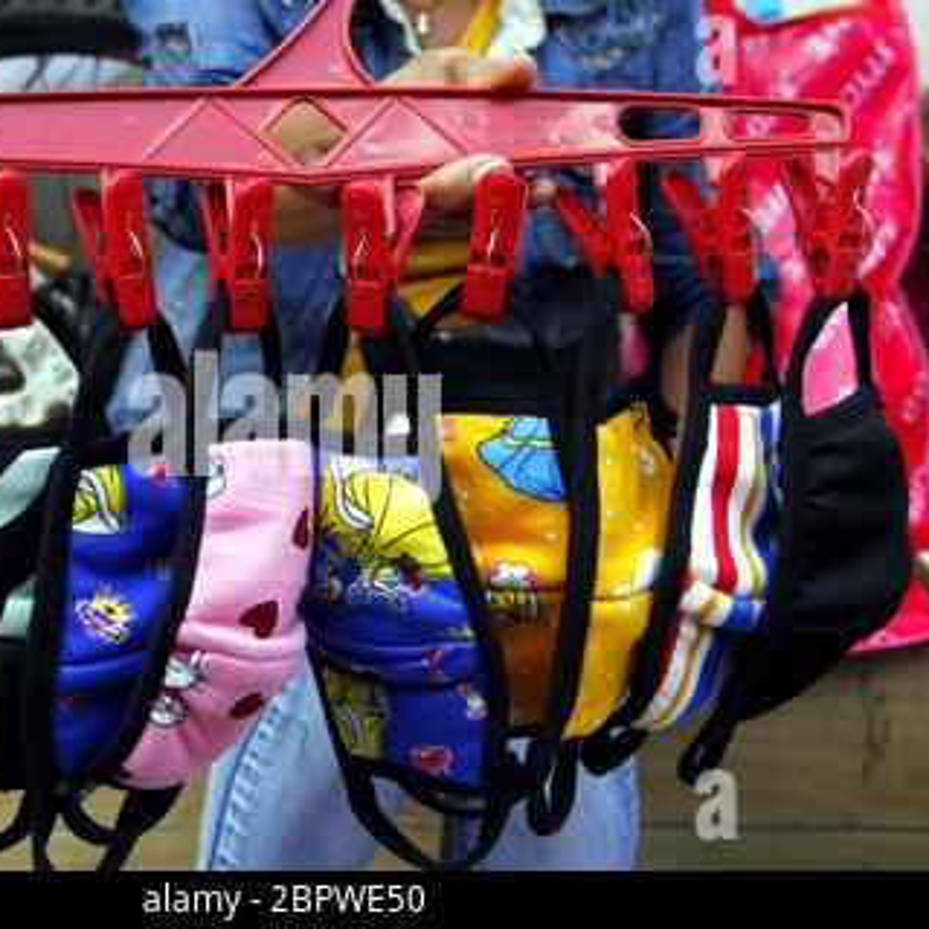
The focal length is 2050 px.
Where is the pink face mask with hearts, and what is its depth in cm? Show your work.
Location: (233, 611)
Opposite edges: (178, 782), (288, 442)
Span in pixels = sqrt((288 - 178)^2 + (782 - 442)^2) = 357 px
Physical span: about 12.7 cm
Distance = focal length * physical span / span in pixels = 2050 * 12.7 / 357 = 72.9 cm
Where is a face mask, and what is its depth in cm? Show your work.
Location: (512, 564)
Opposite edges: (396, 849), (605, 291)
Span in pixels = sqrt((605 - 396)^2 + (849 - 291)^2) = 596 px
Physical span: about 22.0 cm
Distance = focal length * physical span / span in pixels = 2050 * 22.0 / 596 = 75.7 cm
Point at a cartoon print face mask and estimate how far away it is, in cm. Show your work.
Location: (161, 608)
Opposite edges: (108, 863), (224, 306)
Span in pixels = sqrt((224 - 108)^2 + (863 - 306)^2) = 569 px
Physical span: about 20.2 cm
Distance = focal length * physical span / span in pixels = 2050 * 20.2 / 569 = 72.8 cm
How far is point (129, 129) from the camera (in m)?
0.73
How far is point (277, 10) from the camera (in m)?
0.90
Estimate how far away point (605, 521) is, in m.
0.76
